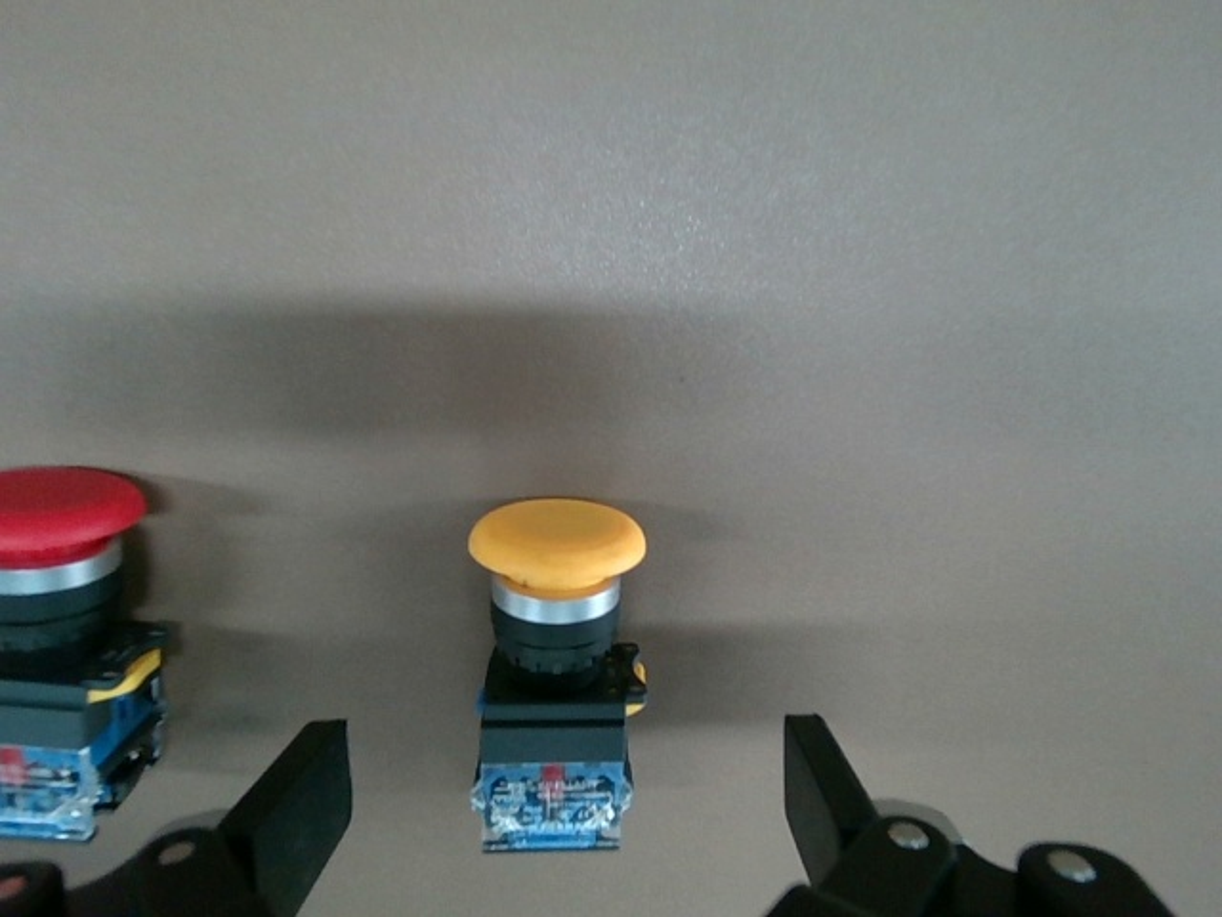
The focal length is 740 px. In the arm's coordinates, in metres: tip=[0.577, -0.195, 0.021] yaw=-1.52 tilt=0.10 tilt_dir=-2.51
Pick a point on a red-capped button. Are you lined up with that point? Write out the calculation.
Red-capped button: pixel (58, 610)
Spot straight below the gripper: (566, 722)
Error right in the picture ≈ -0.109 m
Error up in the picture ≈ 0.031 m
Picture right, in the arm's axes = (cos(yaw), sin(yaw)) = (cos(-1.52), sin(-1.52)) = (0.051, -0.999)
Picture up, in the arm's axes = (-sin(yaw), cos(yaw)) = (0.999, 0.051)
Move = error right · picture right + error up · picture up = -0.109 · (0.051, -0.999) + 0.031 · (0.999, 0.051) = (0.025, 0.110) m
Goal = tip + move = (0.577, -0.195) + (0.025, 0.110) = (0.602, -0.085) m
Distance to move = √(0.025² + 0.110²) = 0.113 m
Lined up (within 0.02 m)? 0.113 ≥ 0.02, so no
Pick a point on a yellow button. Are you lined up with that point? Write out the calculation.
Yellow button: pixel (558, 660)
Spot straight below the gripper: (566, 722)
Error right in the picture ≈ -0.001 m
Error up in the picture ≈ 0.014 m
Picture right, in the arm's axes = (cos(yaw), sin(yaw)) = (cos(-1.52), sin(-1.52)) = (0.051, -0.999)
Picture up, in the arm's axes = (-sin(yaw), cos(yaw)) = (0.999, 0.051)
Move = error right · picture right + error up · picture up = -0.001 · (0.051, -0.999) + 0.014 · (0.999, 0.051) = (0.014, 0.002) m
Goal = tip + move = (0.577, -0.195) + (0.014, 0.002) = (0.591, -0.193) m
Distance to move = √(0.014² + 0.002²) = 0.014 m
Lined up (within 0.02 m)? 0.014 < 0.02, so yes
